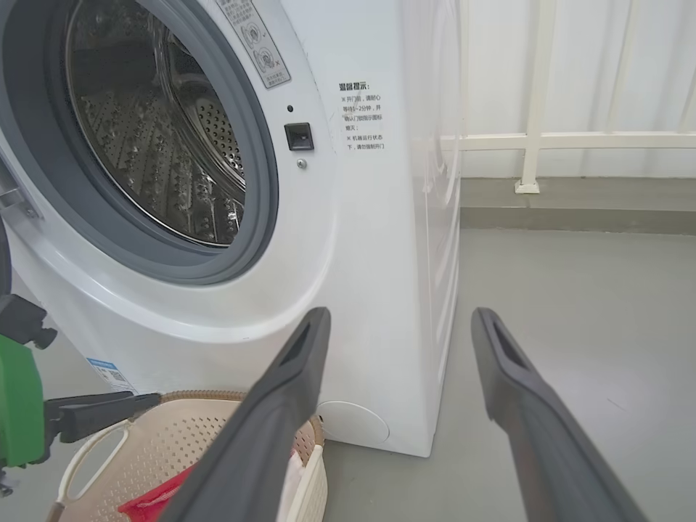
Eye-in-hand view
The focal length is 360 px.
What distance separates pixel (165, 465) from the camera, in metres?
That's 0.531 m.
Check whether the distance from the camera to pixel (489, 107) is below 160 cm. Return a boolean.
true
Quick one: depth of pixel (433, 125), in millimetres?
Roughly 329 mm from the viewpoint.
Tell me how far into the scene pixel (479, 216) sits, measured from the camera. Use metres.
It's roughly 1.037 m from the lens.
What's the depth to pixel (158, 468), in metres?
0.523 m or so.
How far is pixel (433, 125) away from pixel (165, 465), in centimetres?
Around 57.8 cm, point to point.
